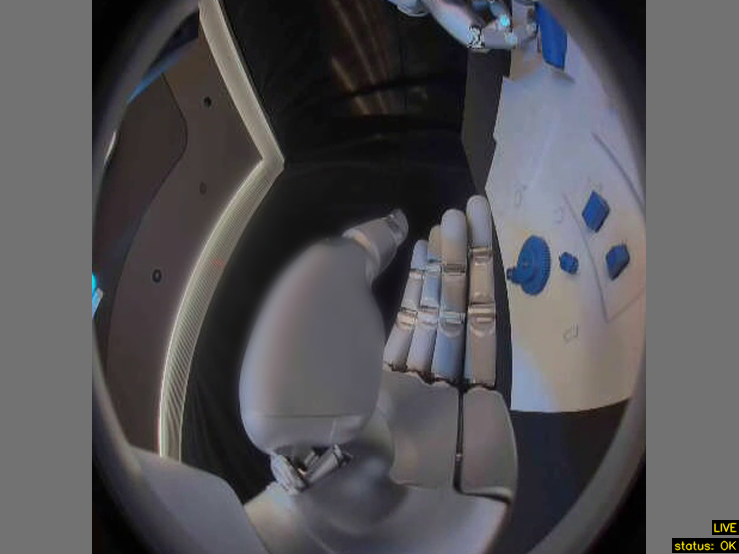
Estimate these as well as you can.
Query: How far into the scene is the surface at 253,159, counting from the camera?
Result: About 94.3 centimetres
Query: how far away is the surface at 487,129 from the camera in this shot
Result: About 27.4 centimetres
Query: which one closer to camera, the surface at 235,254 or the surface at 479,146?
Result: The surface at 479,146
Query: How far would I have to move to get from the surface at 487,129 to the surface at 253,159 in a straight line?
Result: About 143.0 centimetres
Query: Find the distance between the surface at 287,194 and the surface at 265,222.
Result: About 19.9 centimetres
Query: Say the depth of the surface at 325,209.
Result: About 74.3 centimetres
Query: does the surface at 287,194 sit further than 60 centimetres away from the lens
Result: Yes
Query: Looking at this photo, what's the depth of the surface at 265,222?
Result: About 85.5 centimetres
